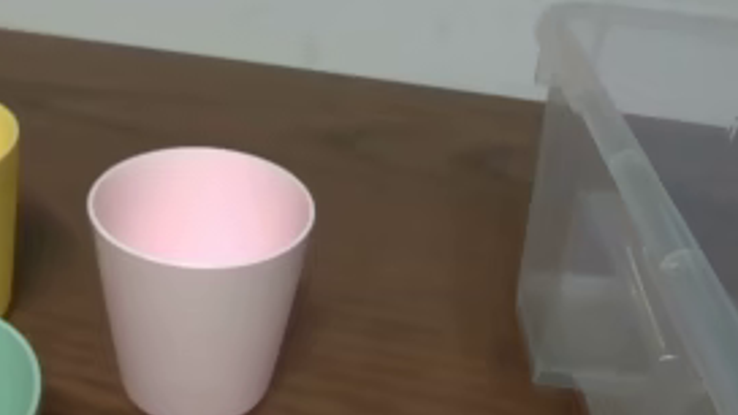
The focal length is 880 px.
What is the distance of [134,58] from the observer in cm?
60.5

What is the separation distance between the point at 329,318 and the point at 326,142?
0.17m

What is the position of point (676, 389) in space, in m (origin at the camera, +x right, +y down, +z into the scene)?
(0.069, 0.041, 0.203)

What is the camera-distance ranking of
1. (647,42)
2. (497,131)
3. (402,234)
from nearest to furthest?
(647,42) < (402,234) < (497,131)

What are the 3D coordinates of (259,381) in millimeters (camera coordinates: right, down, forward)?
(-42, 65, 328)

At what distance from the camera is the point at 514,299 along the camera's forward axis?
0.42 metres

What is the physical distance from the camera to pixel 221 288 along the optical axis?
278mm

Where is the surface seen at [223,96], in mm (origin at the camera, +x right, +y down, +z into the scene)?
(-96, -72, 572)

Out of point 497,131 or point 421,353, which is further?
point 497,131

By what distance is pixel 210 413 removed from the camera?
0.32 m

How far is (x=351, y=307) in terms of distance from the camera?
40.2 centimetres

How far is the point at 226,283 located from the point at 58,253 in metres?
0.17

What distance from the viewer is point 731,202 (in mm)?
409

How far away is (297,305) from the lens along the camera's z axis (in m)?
0.40

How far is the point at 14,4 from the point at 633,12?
0.44 meters

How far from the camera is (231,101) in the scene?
0.57 metres

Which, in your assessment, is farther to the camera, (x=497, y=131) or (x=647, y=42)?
(x=497, y=131)

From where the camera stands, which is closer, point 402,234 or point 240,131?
point 402,234

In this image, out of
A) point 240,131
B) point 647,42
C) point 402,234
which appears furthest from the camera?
point 240,131

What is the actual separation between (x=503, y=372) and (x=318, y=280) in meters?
0.10

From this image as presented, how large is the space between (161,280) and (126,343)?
44 mm

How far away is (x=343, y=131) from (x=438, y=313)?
0.18 metres

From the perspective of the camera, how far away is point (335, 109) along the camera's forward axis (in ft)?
1.88
